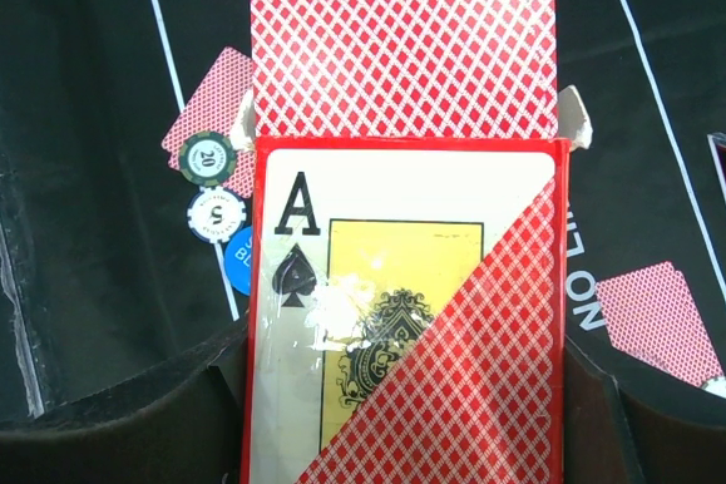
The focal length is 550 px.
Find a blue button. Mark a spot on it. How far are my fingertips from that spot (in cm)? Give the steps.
Where the fingertips would meet: pixel (405, 311), depth: about 14.9 cm
Blue button: pixel (236, 261), depth: about 37.3 cm
Forward = object depth - fingertip depth = 37.3 - 14.9 = 22.4 cm
Right of the fingertips: about -11.9 cm
Down from the fingertips: about -0.5 cm
Distance = sqrt(forward^2 + right^2 + down^2) = sqrt(22.4^2 + (-11.9)^2 + (-0.5)^2) = 25.4 cm
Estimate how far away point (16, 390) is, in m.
0.355
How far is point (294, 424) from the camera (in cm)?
10.7
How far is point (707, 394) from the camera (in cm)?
8.2
